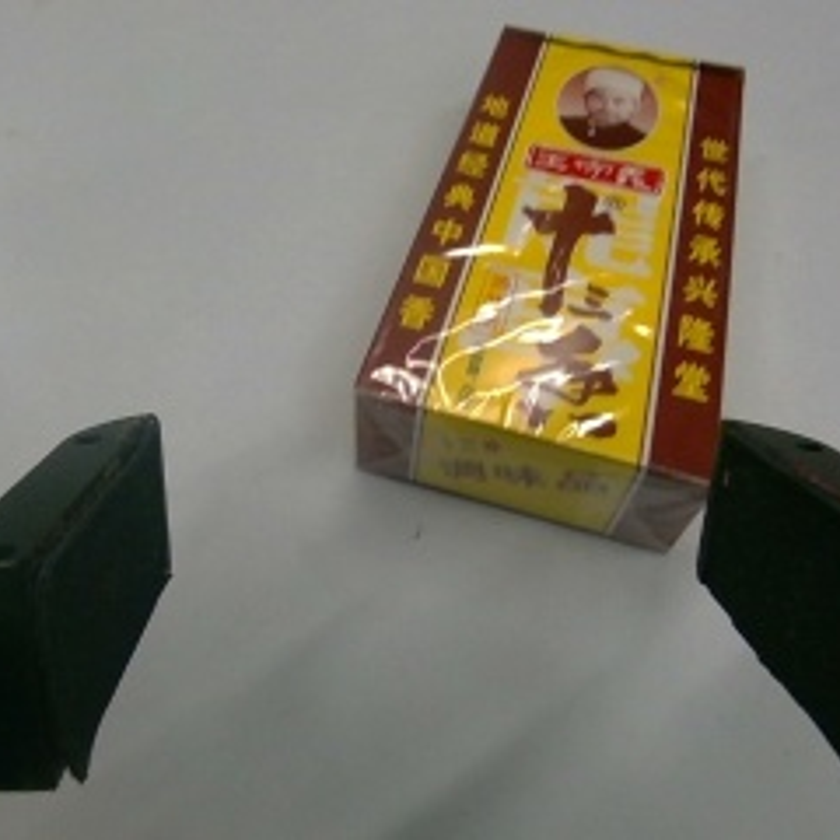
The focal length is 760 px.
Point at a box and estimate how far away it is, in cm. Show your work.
Pixel: (537, 383)
Endpoints: (417, 233), (725, 317)
Apparent span = √((725 − 417)² + (317 − 233)²) = 319 px
True span ≈ 5.8 cm
Distance = focal length × true span ÷ apparent span = 760 × 5.8 ÷ 319 = 13.8 cm
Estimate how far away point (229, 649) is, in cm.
12.7
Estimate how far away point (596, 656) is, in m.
0.126
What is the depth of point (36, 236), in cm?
18.0
